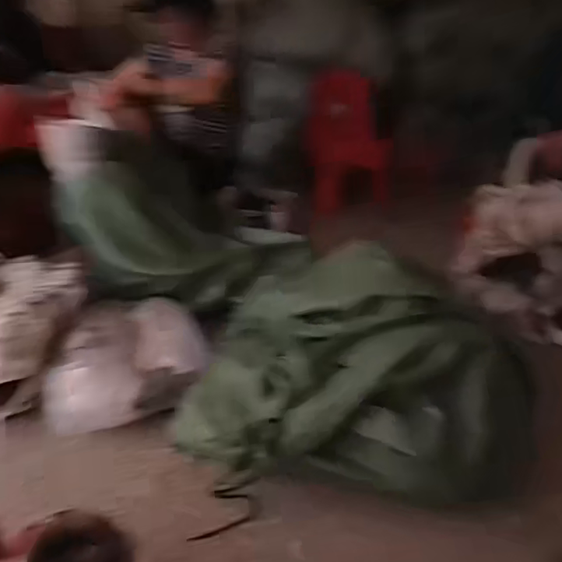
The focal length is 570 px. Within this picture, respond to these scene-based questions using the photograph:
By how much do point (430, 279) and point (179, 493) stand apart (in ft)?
2.31

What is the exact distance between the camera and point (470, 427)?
1.08m

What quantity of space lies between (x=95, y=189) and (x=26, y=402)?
0.64m

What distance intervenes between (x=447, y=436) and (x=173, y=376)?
590mm

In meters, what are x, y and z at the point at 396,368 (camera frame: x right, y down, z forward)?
(0.206, 0.156, 1.016)

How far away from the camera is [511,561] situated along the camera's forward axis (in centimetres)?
97.7

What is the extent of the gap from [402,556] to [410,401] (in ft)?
0.86

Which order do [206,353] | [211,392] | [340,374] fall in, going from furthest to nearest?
1. [206,353]
2. [211,392]
3. [340,374]

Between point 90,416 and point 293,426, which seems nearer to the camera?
point 293,426

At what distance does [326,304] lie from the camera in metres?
1.19

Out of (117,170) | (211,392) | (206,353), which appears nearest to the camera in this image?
(211,392)

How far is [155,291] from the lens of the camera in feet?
5.36

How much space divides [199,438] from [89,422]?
0.930 ft

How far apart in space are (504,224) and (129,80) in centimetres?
117.9

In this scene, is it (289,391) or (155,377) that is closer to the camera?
(289,391)

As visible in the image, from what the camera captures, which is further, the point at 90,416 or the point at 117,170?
the point at 117,170

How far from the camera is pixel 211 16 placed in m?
1.90

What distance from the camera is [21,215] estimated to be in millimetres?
2071

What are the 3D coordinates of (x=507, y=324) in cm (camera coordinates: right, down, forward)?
(70.4, 13.4, 176.8)

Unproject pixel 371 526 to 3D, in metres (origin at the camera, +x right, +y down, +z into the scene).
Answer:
(0.164, 0.445, 1.031)

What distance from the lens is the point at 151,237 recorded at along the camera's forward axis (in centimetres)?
166.9

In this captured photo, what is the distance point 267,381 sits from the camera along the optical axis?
112.2 cm

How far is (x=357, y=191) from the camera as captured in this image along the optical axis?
217.5 centimetres
